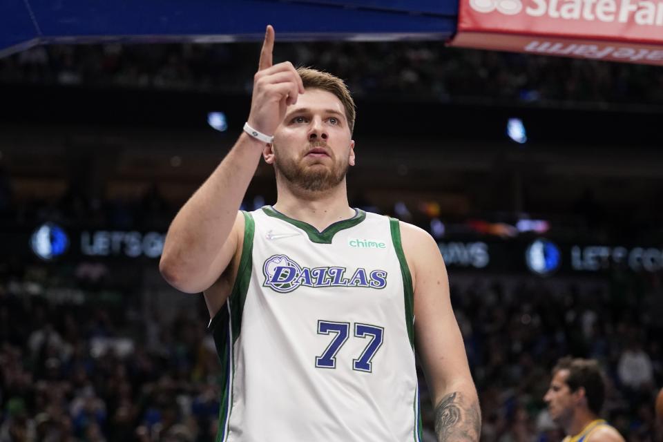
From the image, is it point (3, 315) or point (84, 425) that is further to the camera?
point (3, 315)

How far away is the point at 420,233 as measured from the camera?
6.14 meters

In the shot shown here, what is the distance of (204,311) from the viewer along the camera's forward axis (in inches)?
1375

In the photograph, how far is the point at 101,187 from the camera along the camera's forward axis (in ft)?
151

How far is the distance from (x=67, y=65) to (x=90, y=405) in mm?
17163

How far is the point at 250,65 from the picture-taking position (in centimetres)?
4178

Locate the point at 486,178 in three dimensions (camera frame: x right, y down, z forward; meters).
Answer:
(4.47, -1.22, 52.03)

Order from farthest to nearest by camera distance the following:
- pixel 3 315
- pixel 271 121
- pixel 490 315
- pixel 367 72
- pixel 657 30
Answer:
pixel 367 72 → pixel 490 315 → pixel 3 315 → pixel 657 30 → pixel 271 121

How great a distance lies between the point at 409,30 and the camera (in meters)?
7.99

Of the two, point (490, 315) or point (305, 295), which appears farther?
point (490, 315)

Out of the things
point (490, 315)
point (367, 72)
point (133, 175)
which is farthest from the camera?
point (133, 175)

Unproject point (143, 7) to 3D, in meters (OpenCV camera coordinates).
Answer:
(-0.80, -0.91, 7.69)

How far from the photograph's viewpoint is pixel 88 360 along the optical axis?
28094 millimetres

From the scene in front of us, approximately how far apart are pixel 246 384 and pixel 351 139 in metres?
1.06

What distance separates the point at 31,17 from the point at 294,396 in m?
3.02

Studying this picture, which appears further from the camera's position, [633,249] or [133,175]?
[133,175]

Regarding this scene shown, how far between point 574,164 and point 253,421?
44.4 metres

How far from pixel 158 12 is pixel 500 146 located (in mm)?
38335

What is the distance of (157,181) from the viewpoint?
53.4m

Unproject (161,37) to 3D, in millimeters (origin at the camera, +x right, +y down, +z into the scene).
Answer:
(-729, -789, 7766)

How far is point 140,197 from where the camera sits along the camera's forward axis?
46.9 metres

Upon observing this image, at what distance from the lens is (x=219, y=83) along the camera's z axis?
40.9m

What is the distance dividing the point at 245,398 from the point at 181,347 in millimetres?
24729
